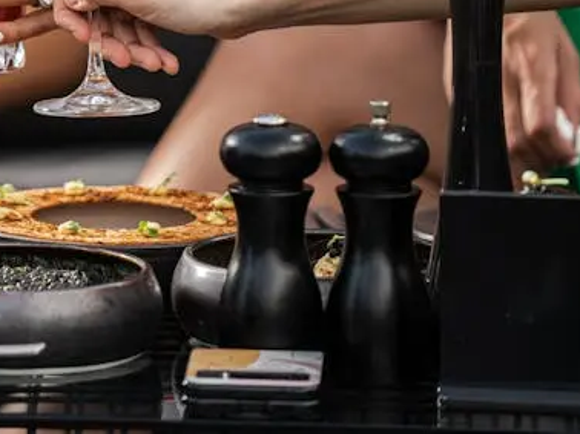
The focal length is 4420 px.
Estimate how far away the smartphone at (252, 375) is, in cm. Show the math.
Edge pixels: (185, 370), (322, 376)
True size across the view ≈ 6.7 cm
Size in the image = sqrt((322 - 185)^2 + (376 - 370)^2) = 137 px
Depth = focal length * true size / size in the image = 4420 * 6.7 / 137 = 216.2 cm
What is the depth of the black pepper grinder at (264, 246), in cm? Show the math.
Edge pixels: (270, 116), (270, 349)
True size across the view ≈ 11.7 cm
Size in the image = 349 - 116 = 233 px
Depth = focal length * true size / size in the image = 4420 * 11.7 / 233 = 221.9 cm
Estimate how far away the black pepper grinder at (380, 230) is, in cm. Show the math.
Edge pixels: (373, 104), (382, 390)
True size across the view ≈ 14.3 cm
Size in the image = sqrt((382 - 373)^2 + (390 - 104)^2) = 286 px
Depth = focal length * true size / size in the image = 4420 * 14.3 / 286 = 221.0 cm
